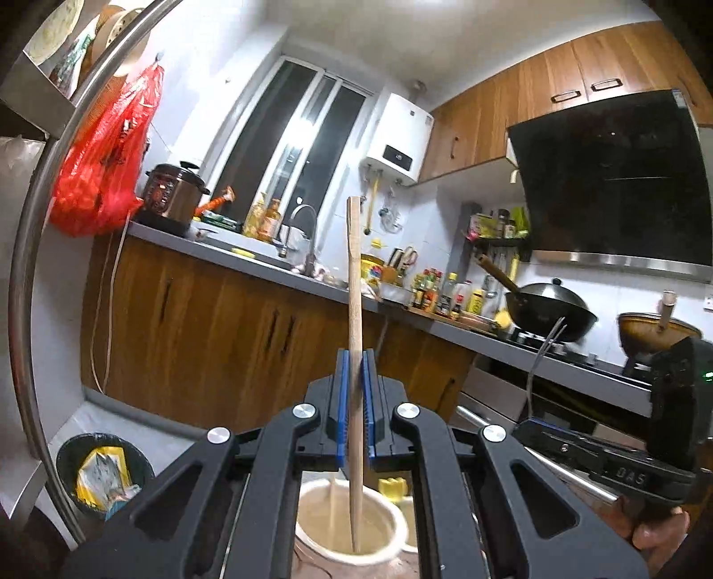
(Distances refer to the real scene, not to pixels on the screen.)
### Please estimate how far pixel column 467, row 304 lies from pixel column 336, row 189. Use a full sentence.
Taking depth into account, pixel column 467, row 304 and pixel column 336, row 189 are 104.3cm apart.

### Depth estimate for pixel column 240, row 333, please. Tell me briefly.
The depth at pixel column 240, row 333 is 90.5cm.

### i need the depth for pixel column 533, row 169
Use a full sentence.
From the viewpoint of this photo, pixel column 533, row 169 is 89.4cm away.

